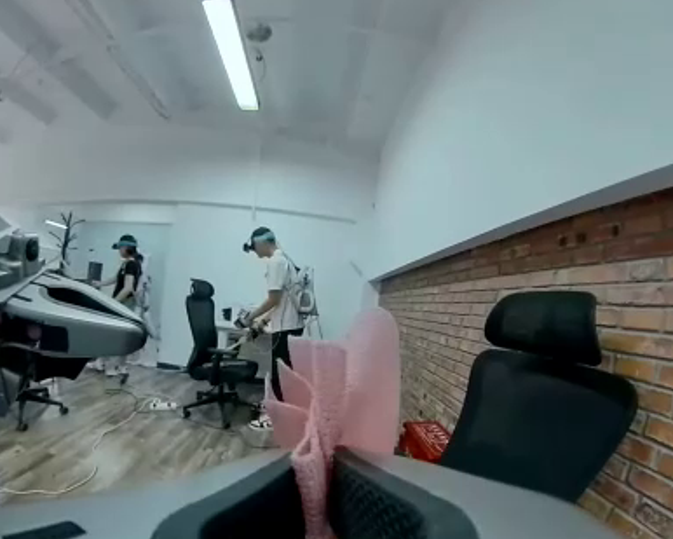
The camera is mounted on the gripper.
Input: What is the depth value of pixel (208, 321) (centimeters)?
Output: 218.3 cm.
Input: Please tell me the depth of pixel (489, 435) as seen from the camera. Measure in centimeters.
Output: 62.6 cm.
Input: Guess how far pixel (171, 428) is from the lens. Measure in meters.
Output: 1.536 m.
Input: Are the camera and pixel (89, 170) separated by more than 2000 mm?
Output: Yes.
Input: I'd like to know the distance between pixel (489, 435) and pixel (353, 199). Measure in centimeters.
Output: 296.2 cm.
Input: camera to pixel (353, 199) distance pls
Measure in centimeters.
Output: 325.6 cm.
